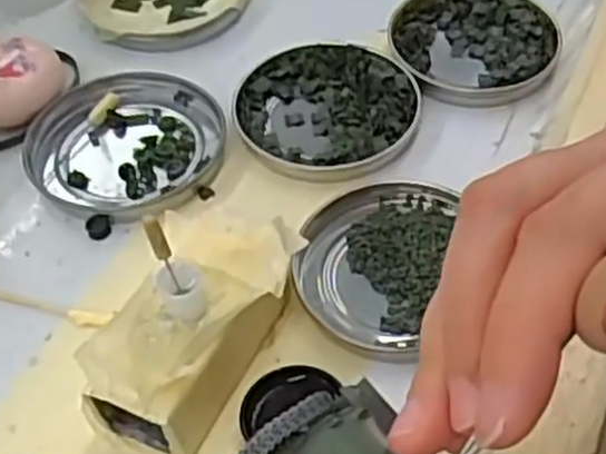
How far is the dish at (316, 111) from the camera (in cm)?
37.0
